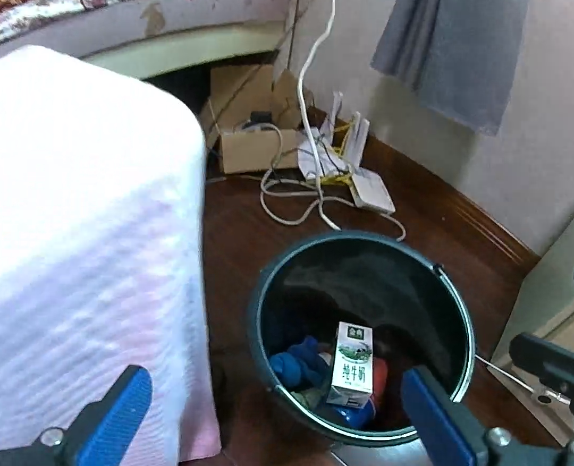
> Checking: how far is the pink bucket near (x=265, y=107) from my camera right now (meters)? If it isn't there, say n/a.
n/a
> Is a bucket in the frame?
Yes.
> How far off is the point at (x=13, y=206) from the point at (x=55, y=220) (meters)?
It comes to 0.020 m.
> At what distance from the camera does the covered table near (x=16, y=235) appear (meters)? If it isn't there, say n/a.
Estimated at 0.089 m.
> Quick one: depth of the point at (x=437, y=340) (meters)?
I'd estimate 0.358 m.
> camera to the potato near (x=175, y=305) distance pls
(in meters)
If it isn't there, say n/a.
n/a
